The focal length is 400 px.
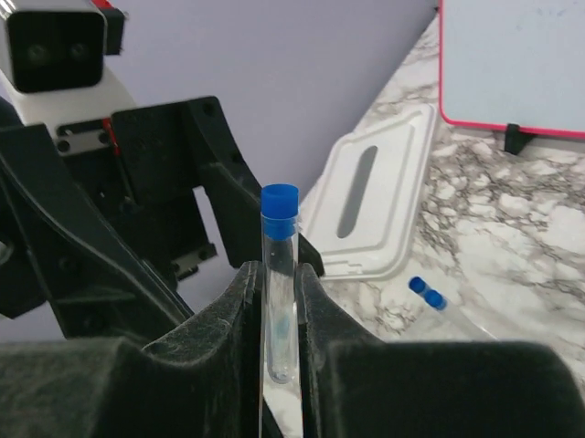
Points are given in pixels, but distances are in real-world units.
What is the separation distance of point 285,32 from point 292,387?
58.5 centimetres

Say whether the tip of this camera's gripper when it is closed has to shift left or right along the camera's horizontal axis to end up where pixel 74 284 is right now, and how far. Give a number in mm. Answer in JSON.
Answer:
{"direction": "left", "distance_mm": 92}

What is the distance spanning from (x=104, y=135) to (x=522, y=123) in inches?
16.12

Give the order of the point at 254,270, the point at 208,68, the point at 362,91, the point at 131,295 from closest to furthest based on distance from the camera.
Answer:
1. the point at 254,270
2. the point at 131,295
3. the point at 208,68
4. the point at 362,91

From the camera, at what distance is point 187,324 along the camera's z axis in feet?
0.290

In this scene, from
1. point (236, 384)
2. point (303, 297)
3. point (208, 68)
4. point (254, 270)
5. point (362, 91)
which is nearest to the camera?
point (236, 384)

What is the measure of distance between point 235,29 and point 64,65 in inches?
21.30

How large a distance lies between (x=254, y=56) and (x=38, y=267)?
2.004 ft

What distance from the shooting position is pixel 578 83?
35.6 cm

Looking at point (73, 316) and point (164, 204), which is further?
point (164, 204)

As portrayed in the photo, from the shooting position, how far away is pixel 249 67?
0.697 m

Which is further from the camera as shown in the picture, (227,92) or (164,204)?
(227,92)

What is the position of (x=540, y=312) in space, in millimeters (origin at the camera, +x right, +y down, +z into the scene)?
(213, 80, 335)

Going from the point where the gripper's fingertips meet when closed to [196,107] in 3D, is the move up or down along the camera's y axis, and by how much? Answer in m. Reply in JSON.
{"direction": "up", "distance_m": 0.081}

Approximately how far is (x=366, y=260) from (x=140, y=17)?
0.505 m

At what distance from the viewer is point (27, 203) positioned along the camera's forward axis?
0.525 ft

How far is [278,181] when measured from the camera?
0.771m

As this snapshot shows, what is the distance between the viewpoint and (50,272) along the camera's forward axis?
170 millimetres

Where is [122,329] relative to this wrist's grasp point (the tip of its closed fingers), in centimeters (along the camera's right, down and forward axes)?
(-7.1, 3.0, 2.7)

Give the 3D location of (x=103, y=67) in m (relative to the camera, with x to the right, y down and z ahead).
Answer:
(-0.098, -0.079, 0.206)

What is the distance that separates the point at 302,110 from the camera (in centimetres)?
75.5

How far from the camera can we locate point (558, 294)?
0.332 metres

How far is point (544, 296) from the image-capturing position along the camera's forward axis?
1.115ft

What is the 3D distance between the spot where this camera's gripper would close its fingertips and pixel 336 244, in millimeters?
427

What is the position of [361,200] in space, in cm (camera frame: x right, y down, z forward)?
(10.1, -2.7, 58.3)

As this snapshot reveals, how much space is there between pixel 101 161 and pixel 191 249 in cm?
7.0
